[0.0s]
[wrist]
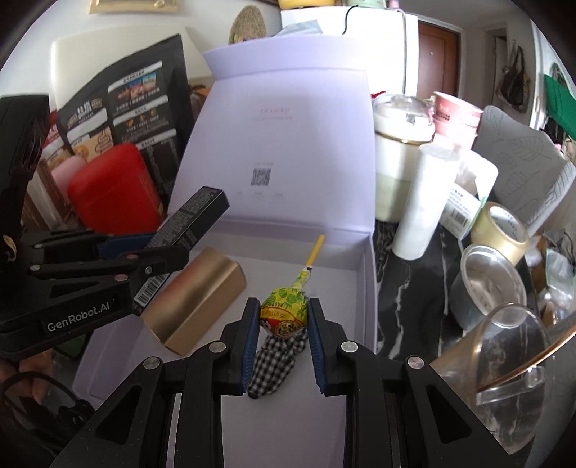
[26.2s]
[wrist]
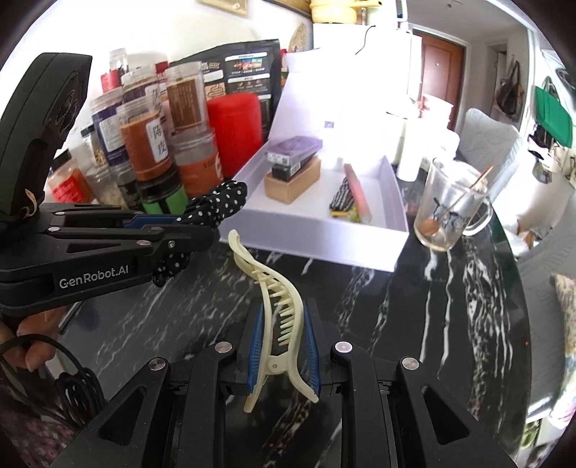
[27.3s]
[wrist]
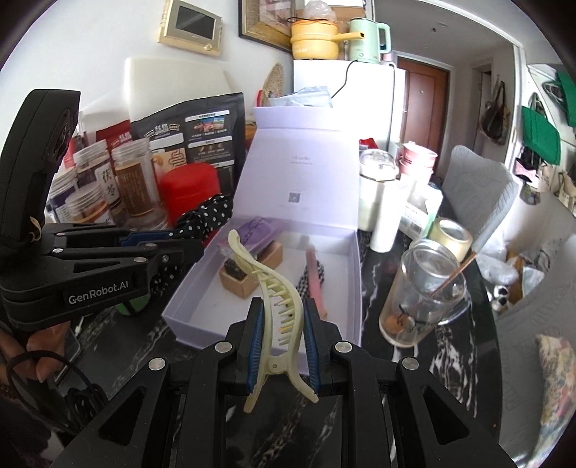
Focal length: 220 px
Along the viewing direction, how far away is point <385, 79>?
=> 674mm
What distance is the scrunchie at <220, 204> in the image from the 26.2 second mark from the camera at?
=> 159mm
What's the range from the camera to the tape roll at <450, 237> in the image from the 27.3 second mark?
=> 348mm
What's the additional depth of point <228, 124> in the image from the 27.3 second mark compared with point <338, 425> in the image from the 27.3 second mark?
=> 196mm
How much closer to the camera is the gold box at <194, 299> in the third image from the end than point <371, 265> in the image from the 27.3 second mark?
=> 194mm
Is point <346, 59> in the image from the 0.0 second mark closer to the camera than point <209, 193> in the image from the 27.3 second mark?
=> Yep
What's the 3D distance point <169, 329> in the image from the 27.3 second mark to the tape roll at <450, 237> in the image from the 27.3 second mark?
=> 515mm
